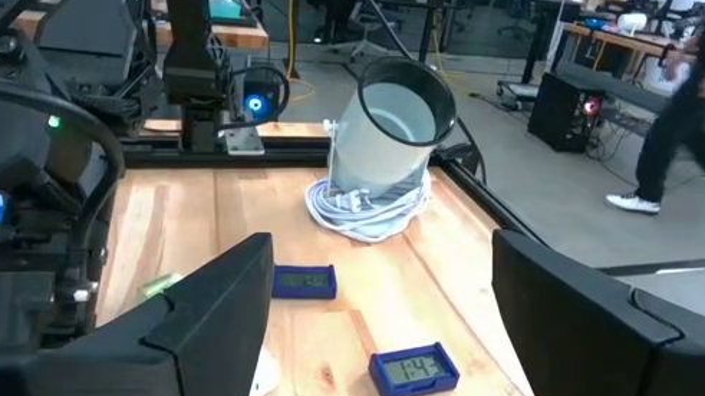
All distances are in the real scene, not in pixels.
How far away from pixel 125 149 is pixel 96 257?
37.7 centimetres

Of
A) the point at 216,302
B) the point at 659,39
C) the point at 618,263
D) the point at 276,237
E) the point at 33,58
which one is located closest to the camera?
the point at 216,302

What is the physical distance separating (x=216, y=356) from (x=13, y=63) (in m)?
0.215

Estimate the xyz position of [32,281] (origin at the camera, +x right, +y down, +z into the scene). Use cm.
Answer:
(-14.1, 3.7, 20.5)

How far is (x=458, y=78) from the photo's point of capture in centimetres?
476.7

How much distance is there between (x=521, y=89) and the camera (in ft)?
13.704

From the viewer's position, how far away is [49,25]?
28.8 centimetres

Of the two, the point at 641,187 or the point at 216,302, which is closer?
the point at 216,302

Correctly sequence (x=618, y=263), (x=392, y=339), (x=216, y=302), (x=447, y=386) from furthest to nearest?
(x=618, y=263)
(x=392, y=339)
(x=447, y=386)
(x=216, y=302)

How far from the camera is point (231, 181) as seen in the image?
2.017ft

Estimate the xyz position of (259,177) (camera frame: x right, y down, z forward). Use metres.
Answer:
(-0.127, -0.029, 0.637)

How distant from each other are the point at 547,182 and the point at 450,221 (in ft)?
8.427

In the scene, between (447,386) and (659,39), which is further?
(659,39)

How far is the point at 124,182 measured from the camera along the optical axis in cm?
57.9

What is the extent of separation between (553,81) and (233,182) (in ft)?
10.830

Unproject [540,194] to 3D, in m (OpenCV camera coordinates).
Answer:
(1.103, -0.023, 2.758)

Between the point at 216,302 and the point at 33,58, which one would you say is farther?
the point at 33,58

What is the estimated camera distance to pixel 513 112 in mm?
4169

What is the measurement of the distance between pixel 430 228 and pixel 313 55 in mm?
4107

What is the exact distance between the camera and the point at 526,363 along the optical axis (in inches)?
3.64

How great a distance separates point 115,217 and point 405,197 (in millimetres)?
325

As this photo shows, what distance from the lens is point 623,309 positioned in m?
0.069

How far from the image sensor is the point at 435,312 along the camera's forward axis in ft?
1.463
